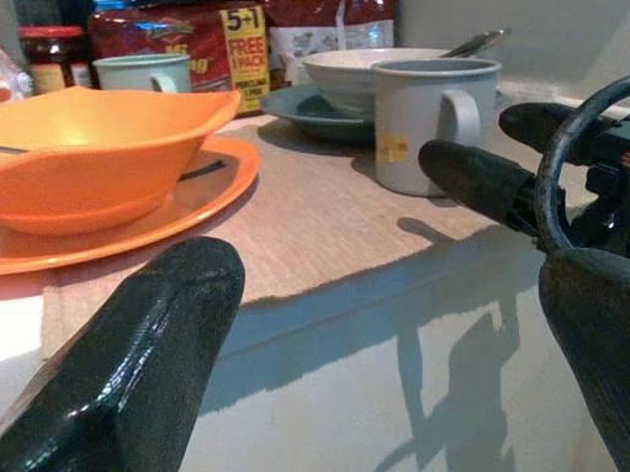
[INFO] closest between pixel (459,144) and pixel (268,118): Pixel (459,144).
[INFO] pixel (593,378) camera depth: 82 mm.
[INFO] farther item, pixel (205,319) vs pixel (15,339): Pixel (15,339).
[INFO] camera depth of pixel (351,216): 304 mm.
[INFO] pixel (212,57) depth estimate: 546 mm.
[INFO] pixel (268,118) / pixel (212,57) distance: 88 mm.
